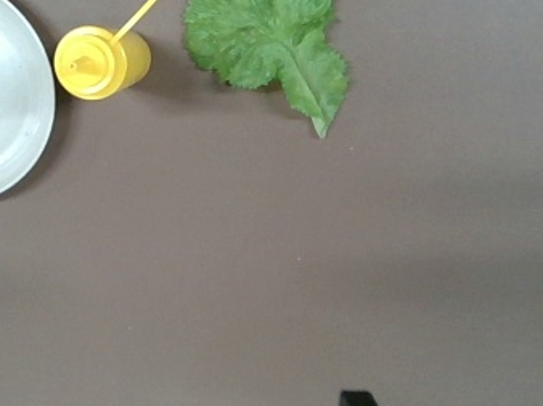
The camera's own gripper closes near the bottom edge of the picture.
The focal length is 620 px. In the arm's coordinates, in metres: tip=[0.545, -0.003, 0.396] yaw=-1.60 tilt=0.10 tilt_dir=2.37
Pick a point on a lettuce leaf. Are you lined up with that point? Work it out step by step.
Lettuce leaf: pixel (257, 12)
Going straight down, the gripper lands at: (216, 162)
Error right in the picture ≈ 0.035 m
Error up in the picture ≈ 0.128 m
Picture right, in the arm's axes = (cos(yaw), sin(yaw)) = (cos(-1.60), sin(-1.60)) = (-0.029, -1.000)
Picture up, in the arm's axes = (-sin(yaw), cos(yaw)) = (1.000, -0.029)
Move = error right · picture right + error up · picture up = 0.035 · (-0.029, -1.000) + 0.128 · (1.000, -0.029) = (0.127, -0.039) m
Goal = tip + move = (0.545, -0.003) + (0.127, -0.039) = (0.672, -0.042) m
Distance to move = √(0.127² + (-0.039)²) = 0.133 m
Lined up (within 0.02 m)? 0.133 ≥ 0.02, so no
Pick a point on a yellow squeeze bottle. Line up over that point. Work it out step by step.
Yellow squeeze bottle: pixel (97, 63)
Going straight down, the gripper lands at: (216, 162)
Error right in the picture ≈ -0.069 m
Error up in the picture ≈ 0.088 m
Picture right, in the arm's axes = (cos(yaw), sin(yaw)) = (cos(-1.60), sin(-1.60)) = (-0.029, -1.000)
Picture up, in the arm's axes = (-sin(yaw), cos(yaw)) = (1.000, -0.029)
Move = error right · picture right + error up · picture up = -0.069 · (-0.029, -1.000) + 0.088 · (1.000, -0.029) = (0.090, 0.066) m
Goal = tip + move = (0.545, -0.003) + (0.090, 0.066) = (0.635, 0.063) m
Distance to move = √(0.090² + 0.066²) = 0.112 m
Lined up before moving (within 0.02 m)? 0.112 ≥ 0.02, so no
